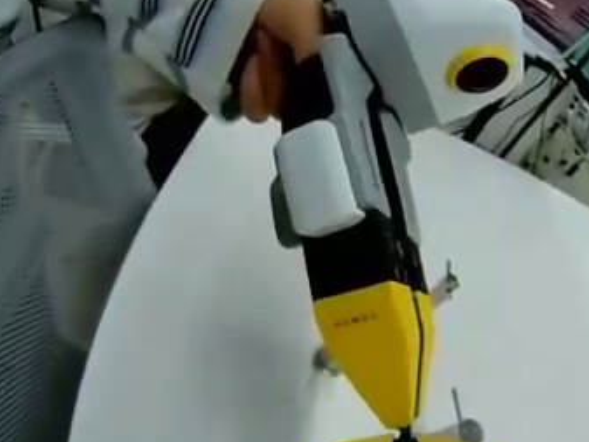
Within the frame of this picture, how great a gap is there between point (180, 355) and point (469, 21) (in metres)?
0.242

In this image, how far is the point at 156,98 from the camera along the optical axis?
0.660 m

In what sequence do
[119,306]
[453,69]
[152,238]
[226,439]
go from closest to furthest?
[453,69] < [226,439] < [119,306] < [152,238]

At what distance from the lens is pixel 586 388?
27.6cm

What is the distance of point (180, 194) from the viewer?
320mm

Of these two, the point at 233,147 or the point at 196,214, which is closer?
the point at 196,214

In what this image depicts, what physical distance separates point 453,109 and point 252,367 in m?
0.198

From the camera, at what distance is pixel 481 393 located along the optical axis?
10.01 inches

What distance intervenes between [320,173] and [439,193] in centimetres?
35.8

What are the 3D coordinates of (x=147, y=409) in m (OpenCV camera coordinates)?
(-0.101, 0.111, 0.201)

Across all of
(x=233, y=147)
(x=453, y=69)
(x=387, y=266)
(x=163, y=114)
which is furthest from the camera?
(x=163, y=114)

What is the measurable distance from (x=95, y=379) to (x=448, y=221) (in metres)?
0.373

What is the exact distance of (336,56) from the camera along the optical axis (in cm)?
11.3

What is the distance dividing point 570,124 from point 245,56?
8.603 ft

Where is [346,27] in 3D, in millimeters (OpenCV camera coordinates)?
(15, -74, 126)

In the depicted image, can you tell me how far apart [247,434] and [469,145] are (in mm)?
511

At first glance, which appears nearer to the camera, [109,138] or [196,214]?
[109,138]

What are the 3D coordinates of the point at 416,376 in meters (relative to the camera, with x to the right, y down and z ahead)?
(0.033, 0.044, 0.093)

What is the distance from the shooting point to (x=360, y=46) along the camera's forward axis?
0.398 ft

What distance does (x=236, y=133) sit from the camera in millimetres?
392

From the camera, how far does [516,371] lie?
0.906 ft

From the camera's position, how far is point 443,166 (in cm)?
46.3

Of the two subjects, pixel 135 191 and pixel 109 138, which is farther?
pixel 135 191
